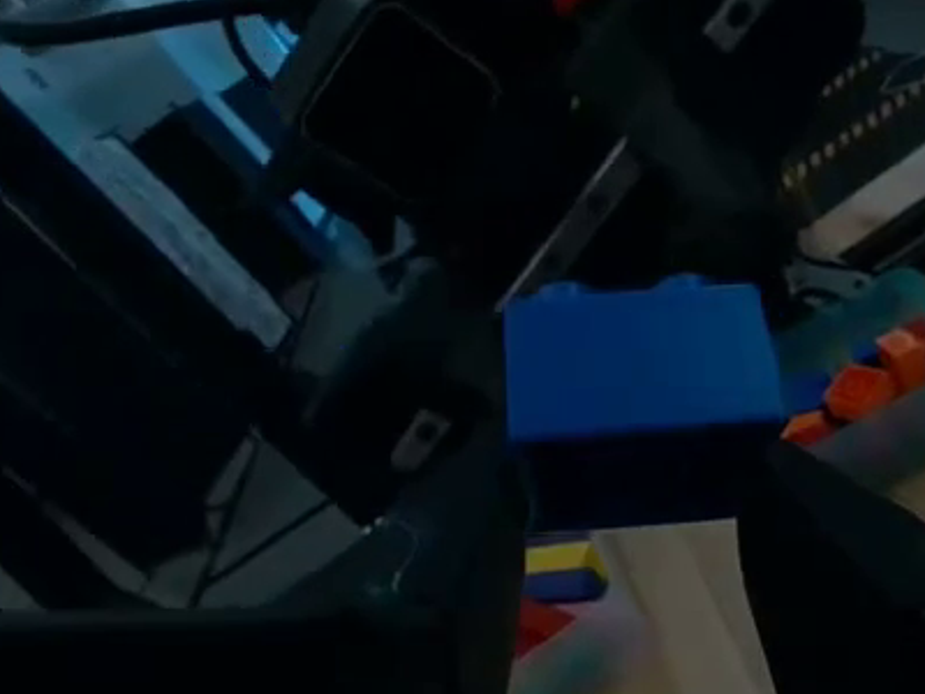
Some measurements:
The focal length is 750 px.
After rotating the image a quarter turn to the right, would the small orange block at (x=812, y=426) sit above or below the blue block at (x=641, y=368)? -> below
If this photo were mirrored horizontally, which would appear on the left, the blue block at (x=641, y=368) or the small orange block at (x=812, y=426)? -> the small orange block
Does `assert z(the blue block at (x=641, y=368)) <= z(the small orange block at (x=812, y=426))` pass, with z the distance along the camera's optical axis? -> yes
